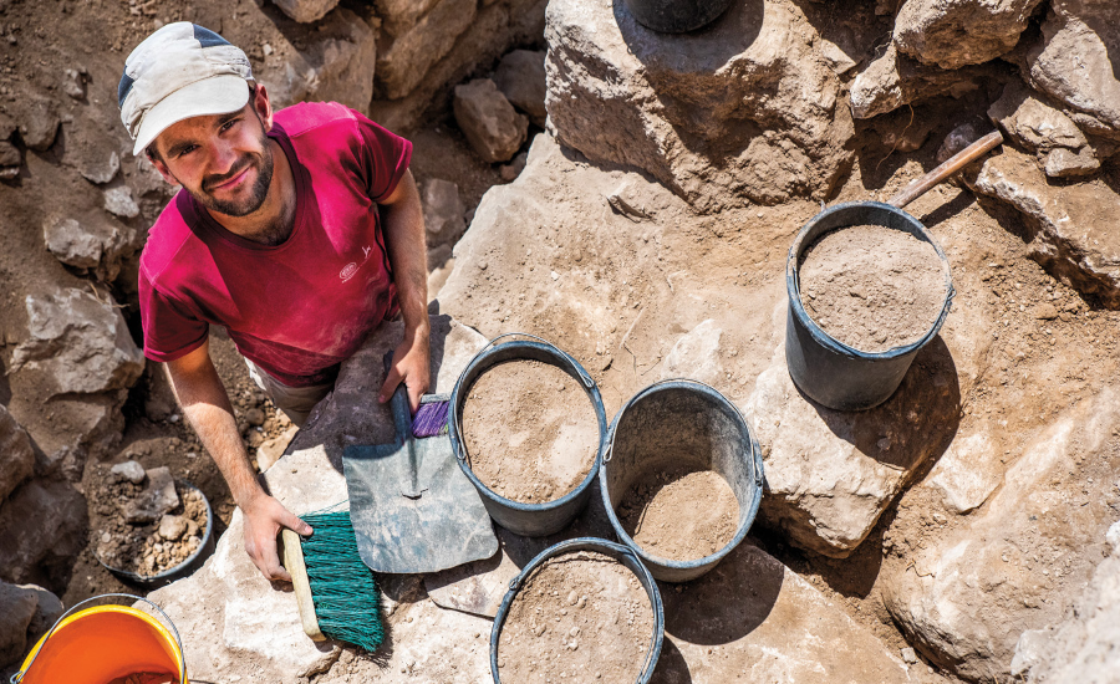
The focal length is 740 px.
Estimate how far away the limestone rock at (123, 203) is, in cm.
380.5
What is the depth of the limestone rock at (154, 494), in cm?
369.5
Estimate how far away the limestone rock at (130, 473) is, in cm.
366.8
